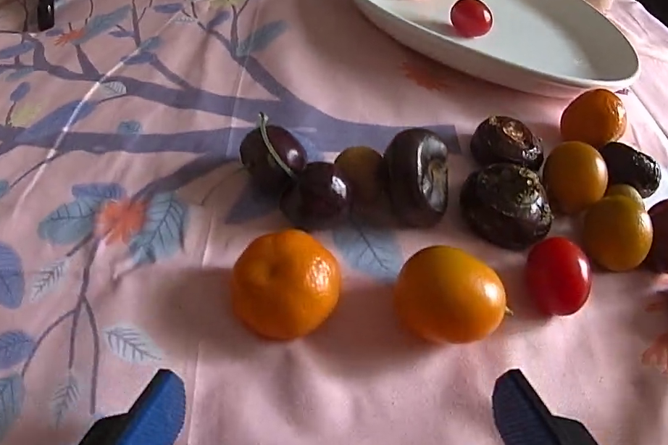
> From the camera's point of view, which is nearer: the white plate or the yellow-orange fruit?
yellow-orange fruit
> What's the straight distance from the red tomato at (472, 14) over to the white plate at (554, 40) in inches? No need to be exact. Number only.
4
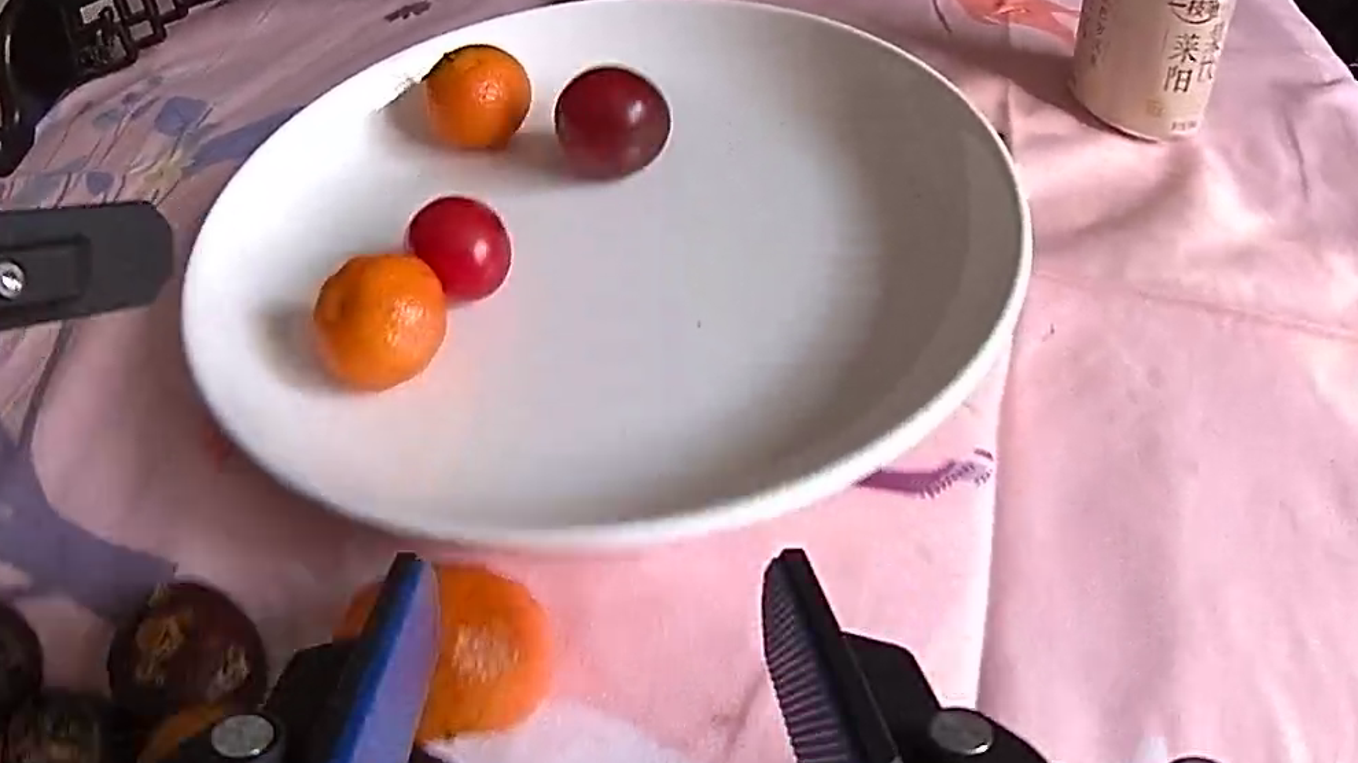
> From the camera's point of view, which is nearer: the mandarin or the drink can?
mandarin
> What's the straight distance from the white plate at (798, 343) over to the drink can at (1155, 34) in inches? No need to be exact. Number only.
8
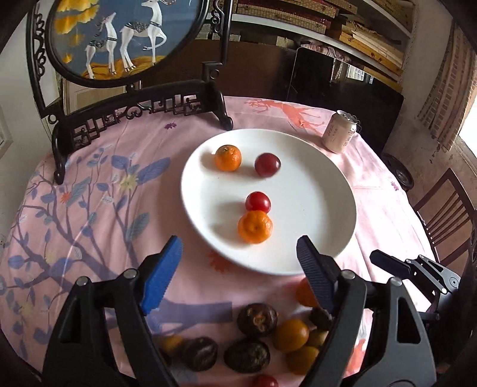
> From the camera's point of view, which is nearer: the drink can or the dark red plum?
dark red plum
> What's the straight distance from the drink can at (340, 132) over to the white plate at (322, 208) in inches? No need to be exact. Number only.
8
